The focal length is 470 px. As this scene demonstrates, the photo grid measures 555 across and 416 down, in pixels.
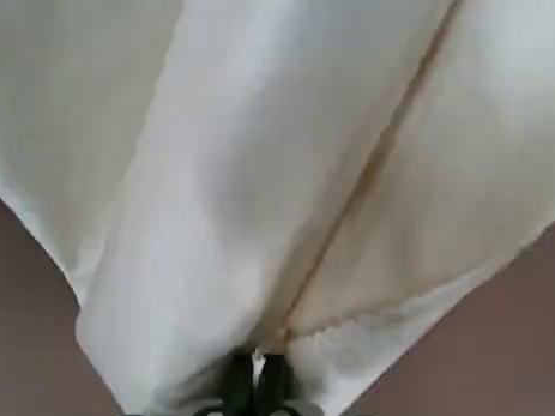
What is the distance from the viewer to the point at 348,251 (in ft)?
0.466

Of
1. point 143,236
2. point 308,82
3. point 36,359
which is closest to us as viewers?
point 308,82

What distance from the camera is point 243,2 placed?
110 millimetres

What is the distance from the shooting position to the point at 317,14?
0.108 m

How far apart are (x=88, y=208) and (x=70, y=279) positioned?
0.028 metres

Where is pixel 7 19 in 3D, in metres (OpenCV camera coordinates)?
(-0.088, -0.062, 0.155)

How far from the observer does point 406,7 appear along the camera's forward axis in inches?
4.76

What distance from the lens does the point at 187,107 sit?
0.122m

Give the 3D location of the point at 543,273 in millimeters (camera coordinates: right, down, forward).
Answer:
(171, 42, 292)

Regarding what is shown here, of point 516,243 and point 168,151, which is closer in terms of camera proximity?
point 168,151

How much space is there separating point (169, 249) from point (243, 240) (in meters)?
0.022

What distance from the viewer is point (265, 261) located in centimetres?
12.6

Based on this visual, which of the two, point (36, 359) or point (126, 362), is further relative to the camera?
point (36, 359)

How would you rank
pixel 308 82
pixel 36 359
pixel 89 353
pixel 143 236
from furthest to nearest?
pixel 36 359 → pixel 89 353 → pixel 143 236 → pixel 308 82

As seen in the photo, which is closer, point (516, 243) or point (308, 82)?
point (308, 82)

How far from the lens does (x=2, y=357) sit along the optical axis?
0.247 m

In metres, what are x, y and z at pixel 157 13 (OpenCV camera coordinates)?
(-0.041, -0.066, 0.161)

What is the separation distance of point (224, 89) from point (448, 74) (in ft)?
0.223

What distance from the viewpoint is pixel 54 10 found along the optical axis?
0.512ft

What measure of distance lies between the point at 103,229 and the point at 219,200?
0.072m

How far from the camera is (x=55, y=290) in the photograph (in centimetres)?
23.3

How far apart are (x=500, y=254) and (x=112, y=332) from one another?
0.128m

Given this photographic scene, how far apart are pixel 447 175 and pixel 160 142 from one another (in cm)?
8.7
